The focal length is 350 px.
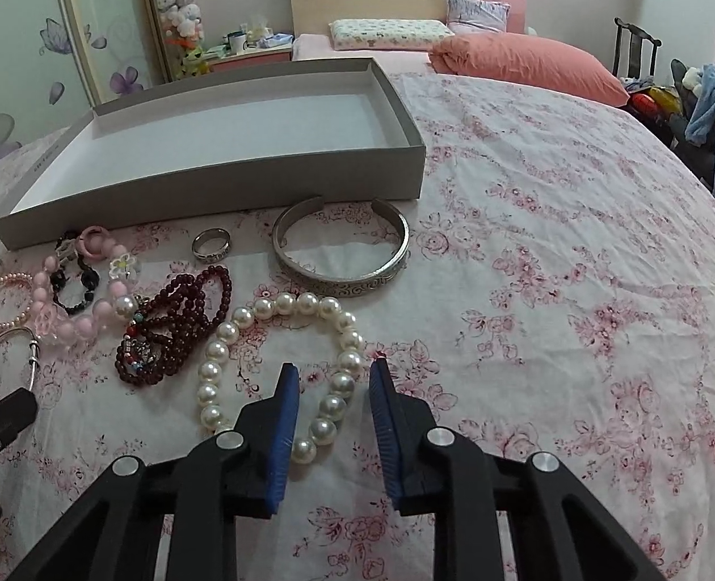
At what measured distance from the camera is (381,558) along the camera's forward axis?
0.088 m

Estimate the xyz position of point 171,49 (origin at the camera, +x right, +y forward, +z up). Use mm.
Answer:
(-1100, 1522, 1470)

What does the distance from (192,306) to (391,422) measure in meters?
0.103

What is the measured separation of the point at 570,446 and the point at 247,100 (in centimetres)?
36.8

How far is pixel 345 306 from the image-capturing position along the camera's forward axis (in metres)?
0.150

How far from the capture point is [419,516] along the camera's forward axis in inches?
3.81

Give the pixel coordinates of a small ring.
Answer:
[211, 247]

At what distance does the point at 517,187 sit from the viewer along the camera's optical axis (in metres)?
0.208

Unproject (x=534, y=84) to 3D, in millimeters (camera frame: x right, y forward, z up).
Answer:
(599, 903, 671)

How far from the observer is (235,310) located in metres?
0.142

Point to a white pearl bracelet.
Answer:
(279, 366)

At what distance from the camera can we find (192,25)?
4.607 ft

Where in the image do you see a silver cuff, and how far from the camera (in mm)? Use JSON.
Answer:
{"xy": [341, 258], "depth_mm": 167}

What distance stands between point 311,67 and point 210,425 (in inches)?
12.92

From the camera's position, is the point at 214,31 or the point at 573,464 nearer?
the point at 573,464

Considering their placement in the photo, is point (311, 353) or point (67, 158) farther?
point (67, 158)

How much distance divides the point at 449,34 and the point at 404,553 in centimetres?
200.3

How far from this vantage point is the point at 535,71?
87.9 centimetres

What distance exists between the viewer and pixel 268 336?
0.140 meters

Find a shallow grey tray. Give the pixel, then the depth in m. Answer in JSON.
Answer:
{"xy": [222, 176], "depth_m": 0.166}

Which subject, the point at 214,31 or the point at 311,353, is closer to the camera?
the point at 311,353
